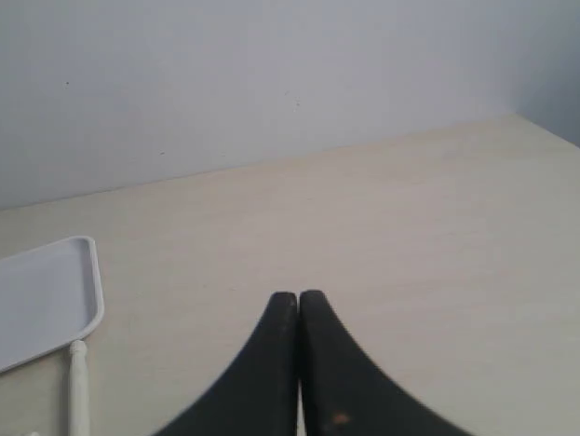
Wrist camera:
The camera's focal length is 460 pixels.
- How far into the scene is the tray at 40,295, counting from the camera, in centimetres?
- It's about 48 centimetres away.
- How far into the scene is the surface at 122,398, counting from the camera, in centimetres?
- It's about 36 centimetres away.
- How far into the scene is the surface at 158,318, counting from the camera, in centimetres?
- It's about 43 centimetres away.
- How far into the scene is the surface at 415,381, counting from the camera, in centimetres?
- It's about 33 centimetres away.
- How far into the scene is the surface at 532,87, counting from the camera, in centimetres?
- It's about 68 centimetres away.
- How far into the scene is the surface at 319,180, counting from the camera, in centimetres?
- It's about 62 centimetres away.
